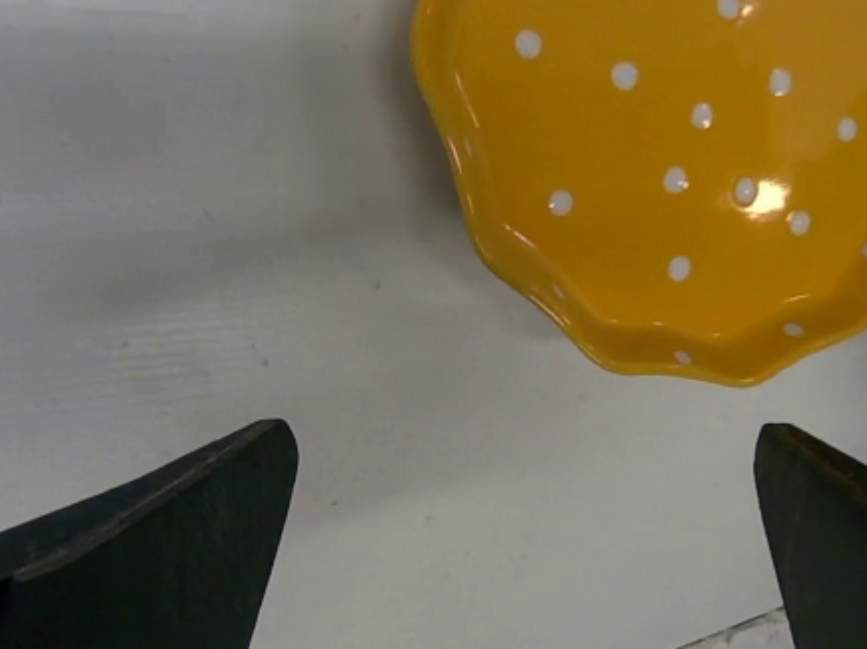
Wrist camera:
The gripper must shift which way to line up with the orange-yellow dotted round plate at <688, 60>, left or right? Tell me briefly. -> To grasp the orange-yellow dotted round plate at <688, 60>, the jaws have to slide right.
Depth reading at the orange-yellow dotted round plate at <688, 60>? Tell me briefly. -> The orange-yellow dotted round plate at <688, 60> sits 23.1 centimeters from the camera.
